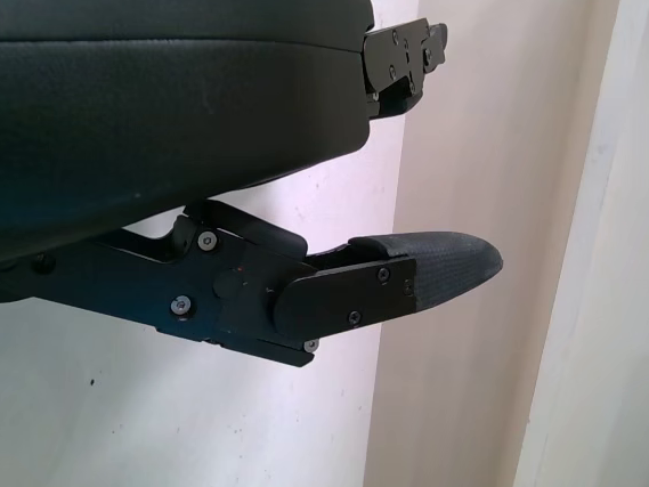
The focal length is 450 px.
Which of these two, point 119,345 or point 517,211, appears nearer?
point 119,345

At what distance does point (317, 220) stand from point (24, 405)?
0.746 ft

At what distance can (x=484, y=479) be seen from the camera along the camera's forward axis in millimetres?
632

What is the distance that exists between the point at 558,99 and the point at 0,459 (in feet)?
1.92

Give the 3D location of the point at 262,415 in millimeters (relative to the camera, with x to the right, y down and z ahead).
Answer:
(-37, 105, 273)

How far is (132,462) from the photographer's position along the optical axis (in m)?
0.17

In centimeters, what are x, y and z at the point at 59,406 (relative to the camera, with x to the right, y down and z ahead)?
(-8.1, 5.0, 13.7)

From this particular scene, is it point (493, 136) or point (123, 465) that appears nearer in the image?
point (123, 465)

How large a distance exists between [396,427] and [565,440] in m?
0.22

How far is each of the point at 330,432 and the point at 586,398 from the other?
33.2cm

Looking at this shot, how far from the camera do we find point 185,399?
19.7 centimetres

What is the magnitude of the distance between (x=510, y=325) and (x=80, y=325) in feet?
1.80

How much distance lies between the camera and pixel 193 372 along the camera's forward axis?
0.20 m

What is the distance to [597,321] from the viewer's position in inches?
20.26

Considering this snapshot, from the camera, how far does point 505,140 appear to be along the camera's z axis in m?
0.55

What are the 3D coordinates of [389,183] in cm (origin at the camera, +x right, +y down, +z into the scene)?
(7.9, -7.3, 54.1)

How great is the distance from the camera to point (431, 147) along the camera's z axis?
1.887 feet

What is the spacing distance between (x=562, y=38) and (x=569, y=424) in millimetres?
462

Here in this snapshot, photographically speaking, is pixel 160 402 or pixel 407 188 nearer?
pixel 160 402

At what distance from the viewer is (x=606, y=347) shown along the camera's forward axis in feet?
1.70

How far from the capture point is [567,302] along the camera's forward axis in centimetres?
41.4
